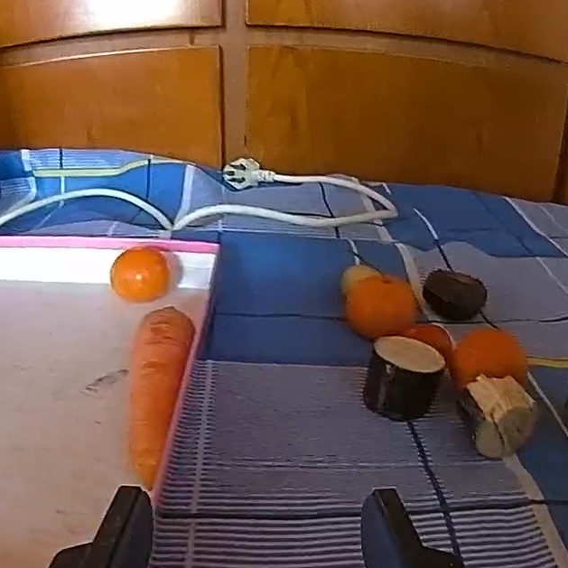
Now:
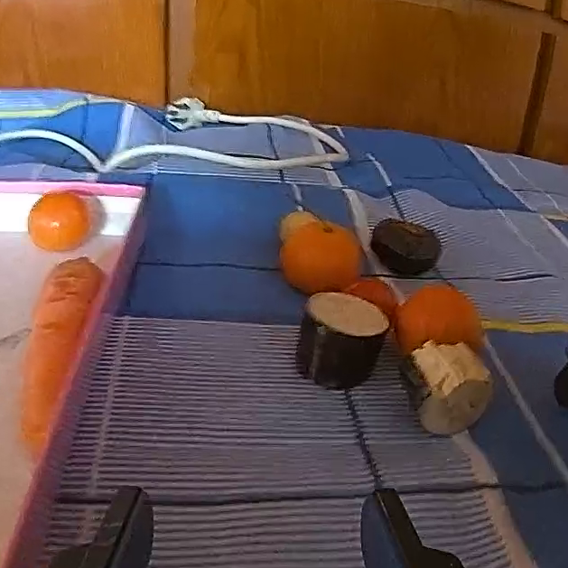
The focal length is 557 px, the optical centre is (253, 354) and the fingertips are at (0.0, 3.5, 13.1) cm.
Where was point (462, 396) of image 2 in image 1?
[510, 422]
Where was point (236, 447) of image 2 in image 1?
[317, 470]
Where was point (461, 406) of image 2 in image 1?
[510, 432]
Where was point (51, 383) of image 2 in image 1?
[158, 416]
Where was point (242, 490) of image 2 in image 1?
[326, 506]
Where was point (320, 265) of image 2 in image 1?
[380, 313]
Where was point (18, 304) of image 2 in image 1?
[109, 348]
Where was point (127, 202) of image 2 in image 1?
[202, 258]
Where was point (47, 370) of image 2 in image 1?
[154, 405]
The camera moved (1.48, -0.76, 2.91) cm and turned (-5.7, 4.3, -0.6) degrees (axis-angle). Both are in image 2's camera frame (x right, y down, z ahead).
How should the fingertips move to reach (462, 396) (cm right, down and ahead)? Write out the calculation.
Match in image 1: (510, 422)
Lens distortion: too large to triangulate
Depth ≈ 19.5 cm
Right of the camera ≈ 7.7 cm
Down from the camera ≈ 1.5 cm
From the fingertips = (right, down, depth) − fingertips = (7.7, 1.5, 19.5) − (0.0, 3.5, 13.1) = (7.7, -2.0, 6.4) cm
Would the fingertips close on that exact spot? no
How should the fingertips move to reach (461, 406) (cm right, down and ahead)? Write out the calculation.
Match in image 1: (510, 432)
Lens distortion: too large to triangulate
Depth ≈ 19.9 cm
Right of the camera ≈ 7.8 cm
Down from the camera ≈ 2.0 cm
From the fingertips = (right, down, depth) − fingertips = (7.8, 2.0, 19.9) − (0.0, 3.5, 13.1) = (7.8, -1.5, 6.8) cm
Would the fingertips close on that exact spot? no
